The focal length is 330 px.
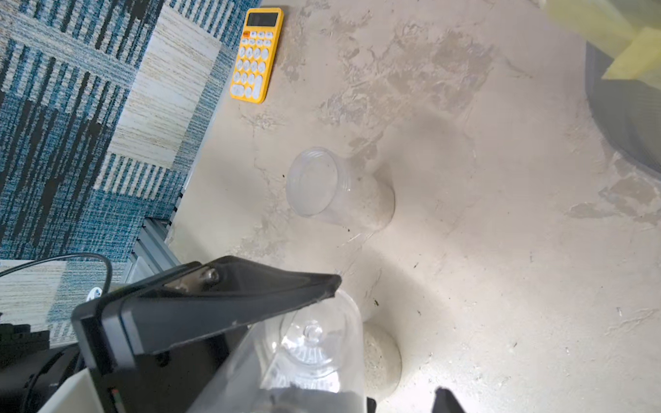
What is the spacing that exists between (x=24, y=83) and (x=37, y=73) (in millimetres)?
20

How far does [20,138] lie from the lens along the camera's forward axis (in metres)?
0.547

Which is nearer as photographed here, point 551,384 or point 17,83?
point 551,384

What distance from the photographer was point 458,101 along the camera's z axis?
0.366 meters

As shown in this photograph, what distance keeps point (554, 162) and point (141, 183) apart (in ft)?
2.298

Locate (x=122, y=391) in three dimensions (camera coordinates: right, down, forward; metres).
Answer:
(-0.083, 0.070, 0.139)

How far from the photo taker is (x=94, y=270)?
0.703m

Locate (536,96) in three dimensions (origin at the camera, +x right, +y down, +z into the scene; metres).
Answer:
(0.209, -0.104, 0.318)

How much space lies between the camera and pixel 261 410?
0.255ft

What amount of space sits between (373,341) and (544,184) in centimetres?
22.9

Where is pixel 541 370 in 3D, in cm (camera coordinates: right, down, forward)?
(19.7, 14.3, 27.9)

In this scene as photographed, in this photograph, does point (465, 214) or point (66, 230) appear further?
point (66, 230)

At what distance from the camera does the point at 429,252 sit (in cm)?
35.9

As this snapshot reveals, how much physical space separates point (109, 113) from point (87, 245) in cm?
24.2

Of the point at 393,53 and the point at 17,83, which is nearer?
the point at 393,53

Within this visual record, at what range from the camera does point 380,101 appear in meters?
0.429

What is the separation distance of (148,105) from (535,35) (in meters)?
0.616

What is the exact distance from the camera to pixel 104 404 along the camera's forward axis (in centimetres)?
14.1

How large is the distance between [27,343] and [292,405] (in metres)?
0.243

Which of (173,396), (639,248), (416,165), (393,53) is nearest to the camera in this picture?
(173,396)

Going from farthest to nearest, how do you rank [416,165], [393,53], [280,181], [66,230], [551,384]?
[66,230] → [280,181] → [393,53] → [416,165] → [551,384]

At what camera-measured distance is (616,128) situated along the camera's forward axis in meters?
0.273

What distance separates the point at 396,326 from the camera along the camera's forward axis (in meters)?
0.369
